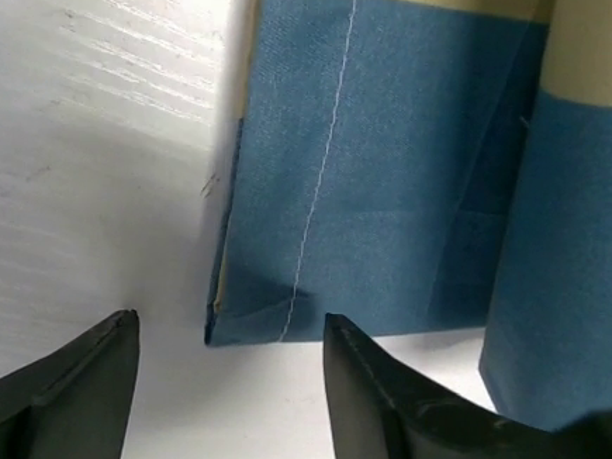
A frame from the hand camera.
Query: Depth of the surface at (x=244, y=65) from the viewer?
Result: Roughly 12.6 cm from the viewpoint.
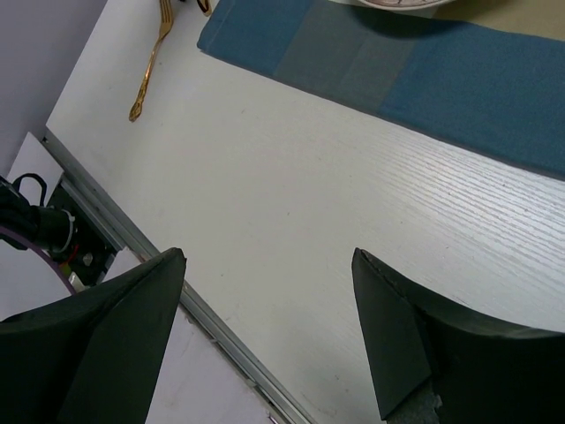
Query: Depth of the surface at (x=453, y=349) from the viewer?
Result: Roughly 6.2 cm from the viewpoint.
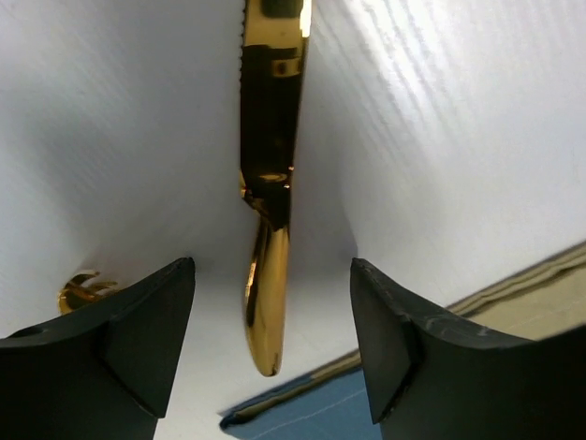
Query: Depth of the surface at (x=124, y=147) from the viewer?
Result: Roughly 12.0 cm from the viewpoint.
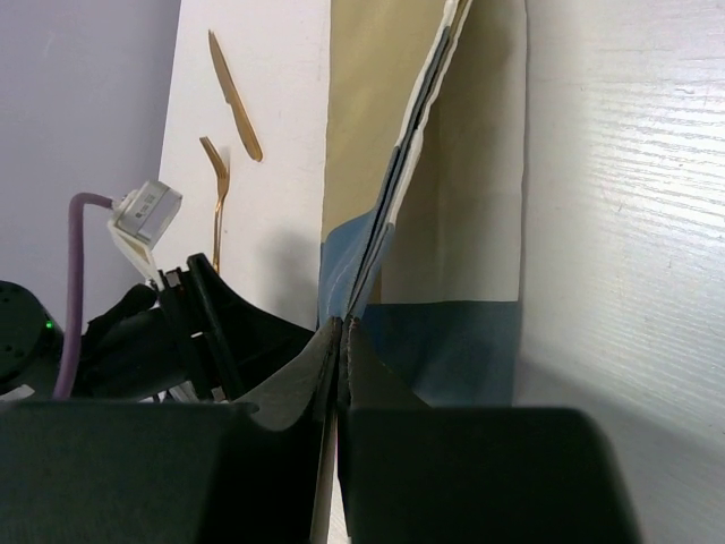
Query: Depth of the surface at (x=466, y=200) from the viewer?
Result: Roughly 27.1 cm from the viewpoint.
